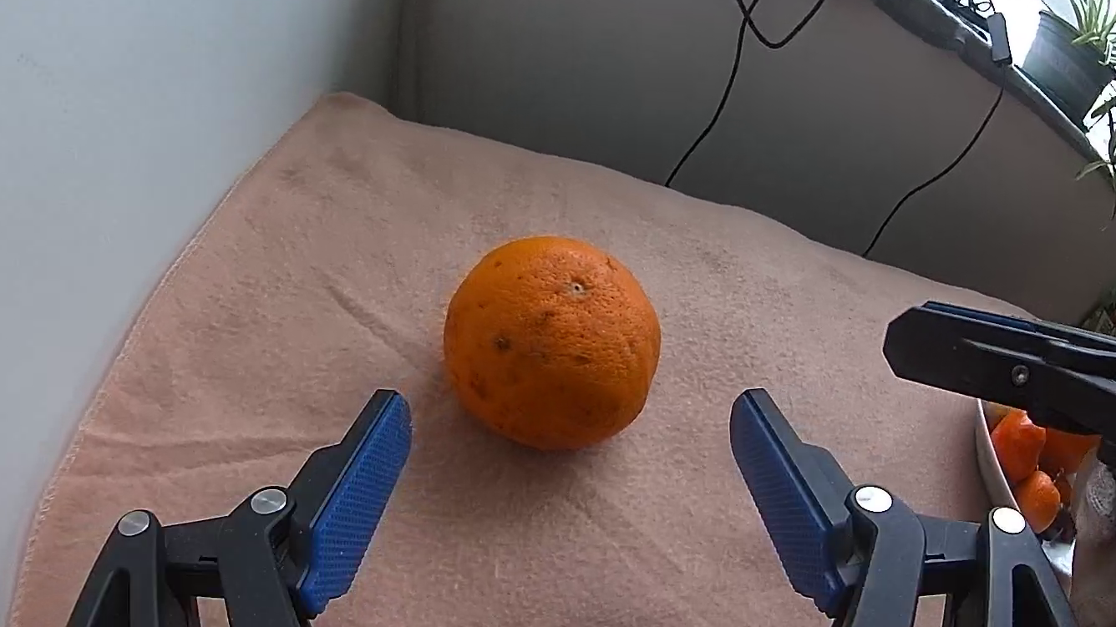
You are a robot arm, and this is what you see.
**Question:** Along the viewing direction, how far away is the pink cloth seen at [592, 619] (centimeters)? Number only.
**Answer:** 13

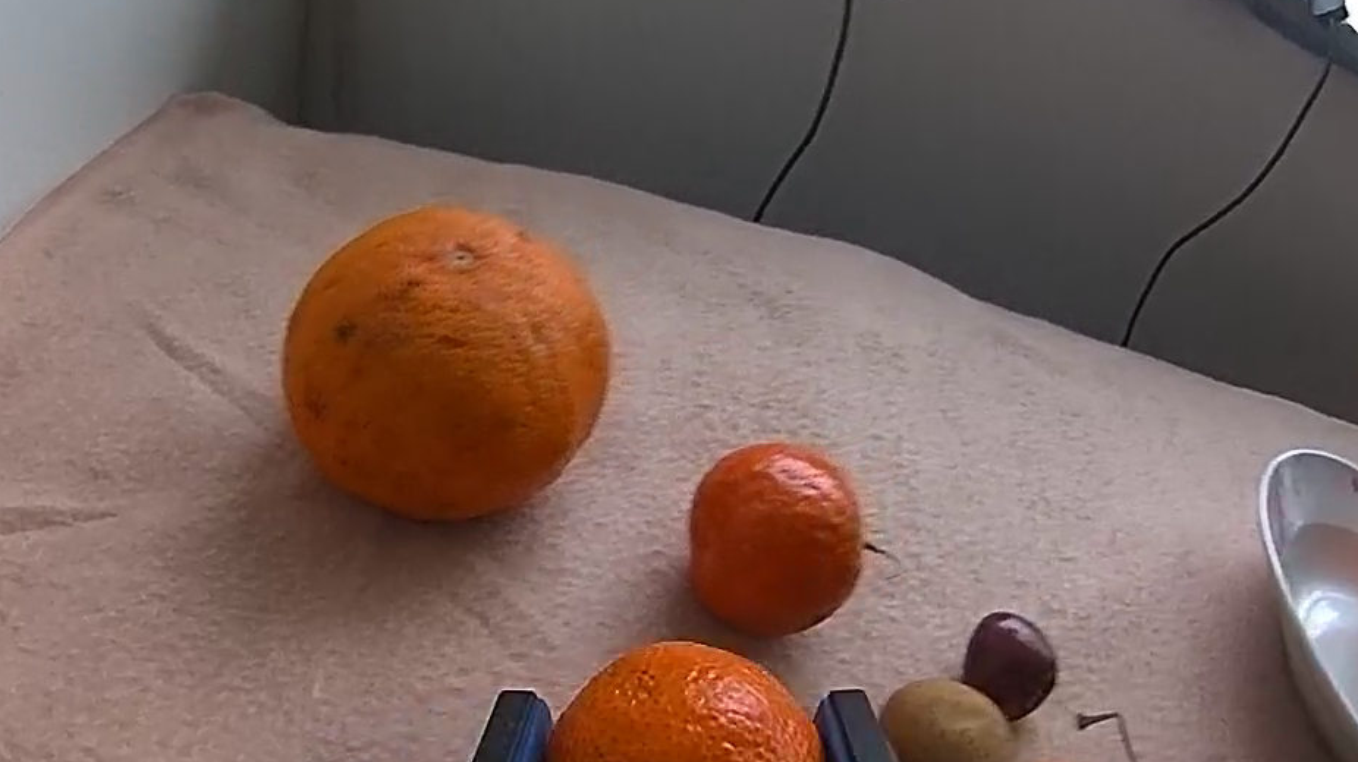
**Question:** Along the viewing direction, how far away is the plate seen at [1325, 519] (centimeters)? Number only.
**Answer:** 27

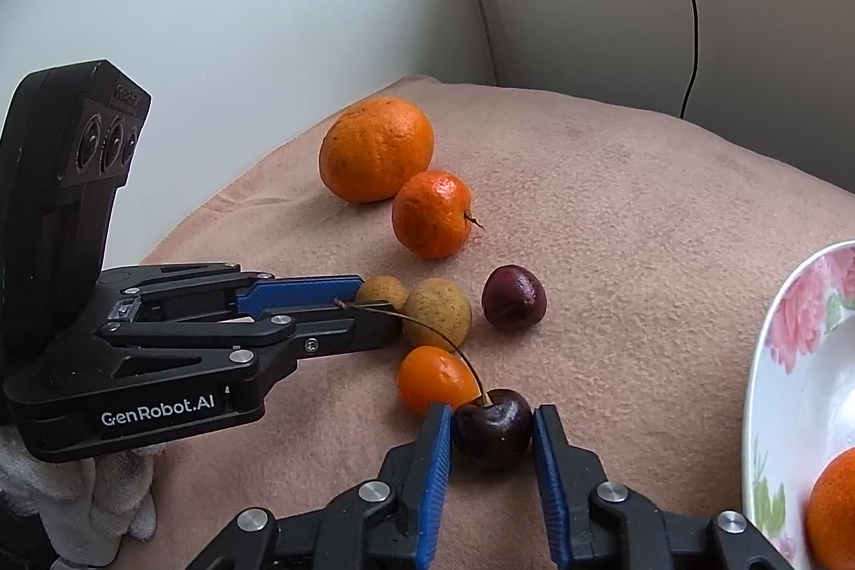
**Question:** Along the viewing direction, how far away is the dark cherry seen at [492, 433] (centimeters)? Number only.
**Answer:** 11

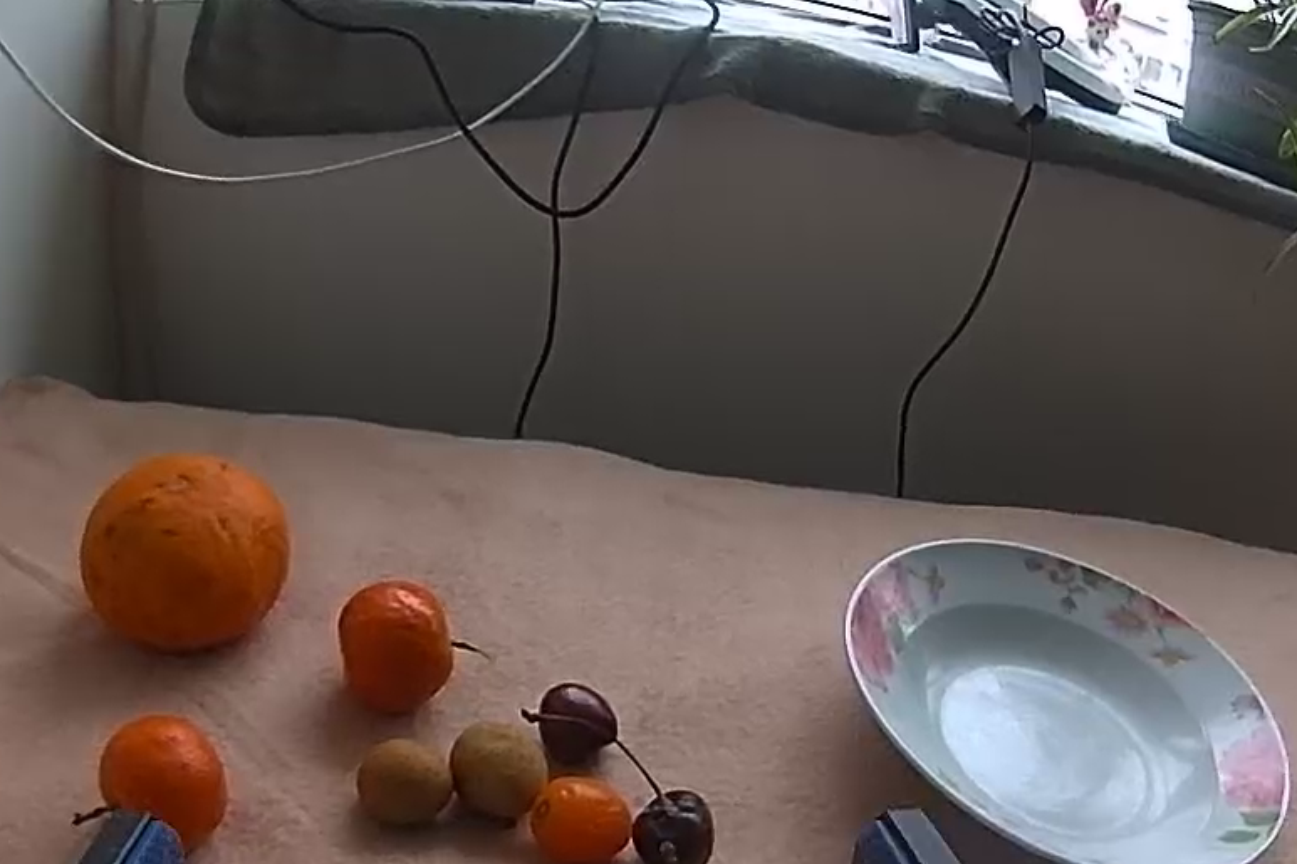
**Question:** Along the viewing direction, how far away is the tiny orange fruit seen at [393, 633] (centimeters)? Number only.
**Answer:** 31

